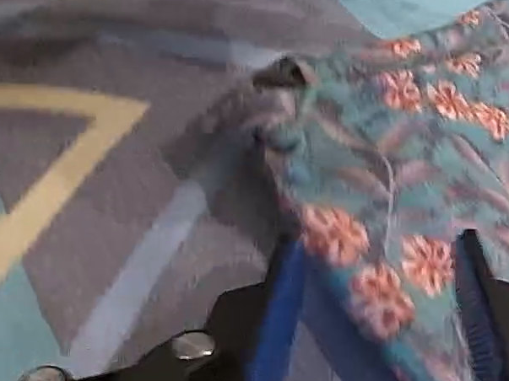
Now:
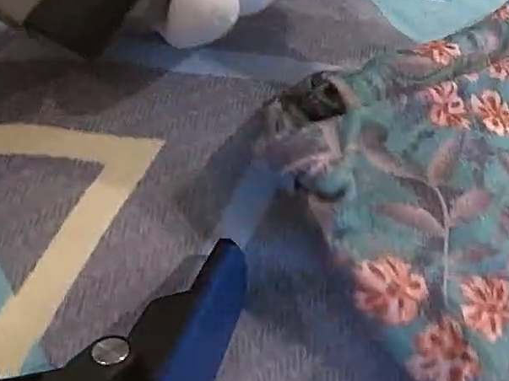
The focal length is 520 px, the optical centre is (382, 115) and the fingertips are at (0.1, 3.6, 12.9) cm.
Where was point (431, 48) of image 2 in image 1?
[393, 43]
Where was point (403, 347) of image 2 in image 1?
[340, 286]
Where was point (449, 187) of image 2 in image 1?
[397, 157]
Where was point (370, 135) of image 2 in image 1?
[326, 108]
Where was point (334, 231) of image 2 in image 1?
[285, 179]
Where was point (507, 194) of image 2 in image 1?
[455, 171]
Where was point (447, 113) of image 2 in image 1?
[402, 97]
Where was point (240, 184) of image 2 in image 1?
[214, 141]
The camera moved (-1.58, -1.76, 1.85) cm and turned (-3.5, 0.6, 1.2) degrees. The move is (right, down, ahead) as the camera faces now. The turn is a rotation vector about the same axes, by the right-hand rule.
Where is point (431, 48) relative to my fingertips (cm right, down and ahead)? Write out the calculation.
Same point in image 1: (393, 43)
Lens distortion: small
Without the rotation = (393, 43) rotated by (3.5, -0.6, -1.2) degrees = (386, 10)
Shift in x = 386 - 431 = -45 px
Pixels from centre = 386 - 382 = 4 px
Depth = (focal length * move right - pixels from centre * move ahead) / shift = (520 * (-1.58) - 4 * 1.85) / (-45) = (-821.6 - 7.4) / (-45) = -829 / (-45) = 18.4 cm
Right of the camera = (x - centre x) * depth / focal length = (431 - 382) * 18.4 / 520 = 1.7 cm
Down from the camera = (y - centre y) * depth / focal length = (48 - 115) * 18.4 / 520 = -2.4 cm
Offset = (right, down, depth) - fingertips = (1.7, -2.4, 18.4) - (0.1, 3.6, 12.9) = (1.6, -6.0, 5.5) cm
Between the fingers? no
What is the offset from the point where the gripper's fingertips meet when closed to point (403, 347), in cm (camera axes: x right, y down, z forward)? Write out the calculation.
Same point in image 1: (340, 286)
Lens distortion: too large to triangulate
Estimated depth ~ 11.0 cm
Right of the camera ~ 0.5 cm
Down from the camera ~ 5.3 cm
Offset = (right, down, depth) - fingertips = (0.5, 5.3, 11.0) - (0.1, 3.6, 12.9) = (0.4, 1.7, -1.9) cm
Between the fingers? maybe
